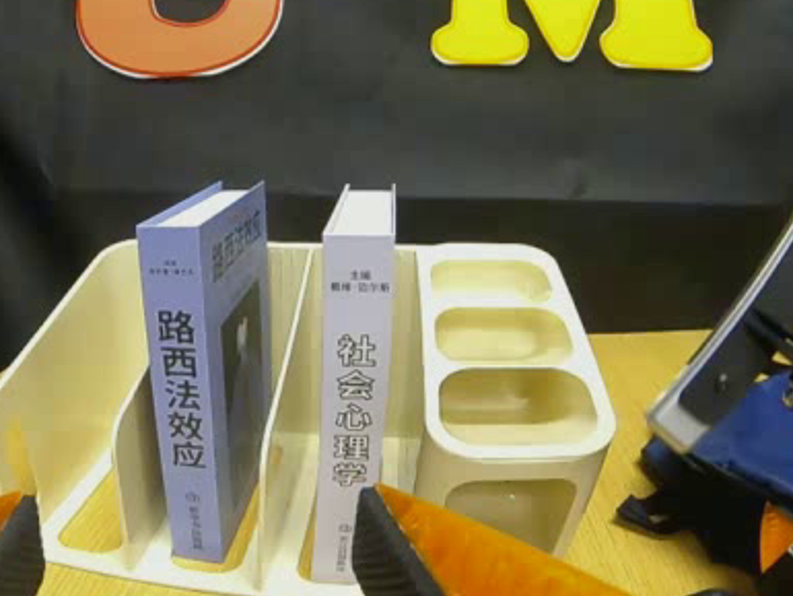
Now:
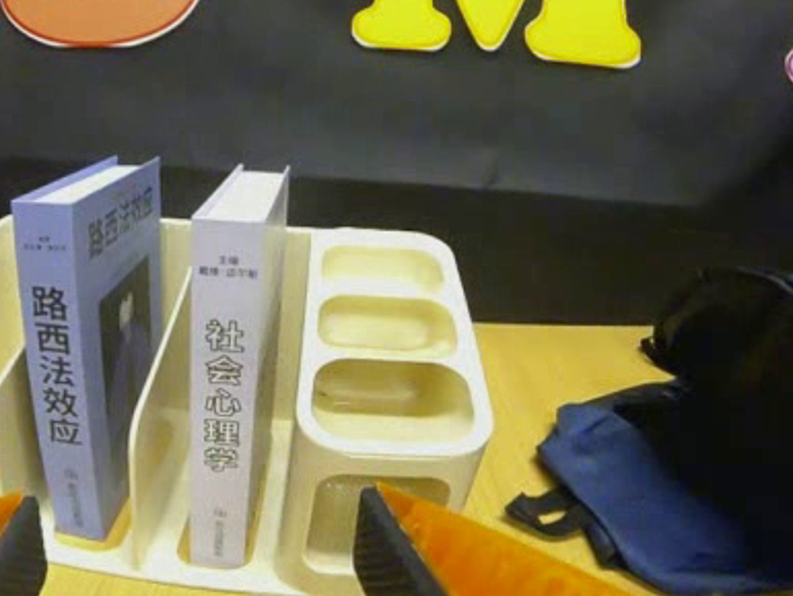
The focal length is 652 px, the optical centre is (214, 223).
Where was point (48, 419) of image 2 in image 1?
[172, 443]
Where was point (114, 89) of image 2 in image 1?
[200, 118]
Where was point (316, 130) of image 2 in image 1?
[404, 150]
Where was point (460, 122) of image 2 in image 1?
[543, 135]
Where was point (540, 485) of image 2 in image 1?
[646, 487]
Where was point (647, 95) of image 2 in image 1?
[722, 97]
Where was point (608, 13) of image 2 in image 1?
[678, 17]
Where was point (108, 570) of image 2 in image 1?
[228, 590]
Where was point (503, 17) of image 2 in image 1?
[578, 27]
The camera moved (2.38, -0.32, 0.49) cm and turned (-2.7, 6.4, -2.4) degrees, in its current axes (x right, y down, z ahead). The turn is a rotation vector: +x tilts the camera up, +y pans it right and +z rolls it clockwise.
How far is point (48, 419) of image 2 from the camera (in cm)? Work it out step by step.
Match in image 1: (172, 443)
Lens distortion: too large to triangulate
Estimated depth ~ 32.3 cm
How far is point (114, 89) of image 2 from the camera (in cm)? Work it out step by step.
Match in image 1: (200, 118)
Lens distortion: too large to triangulate
Estimated depth ~ 71.5 cm
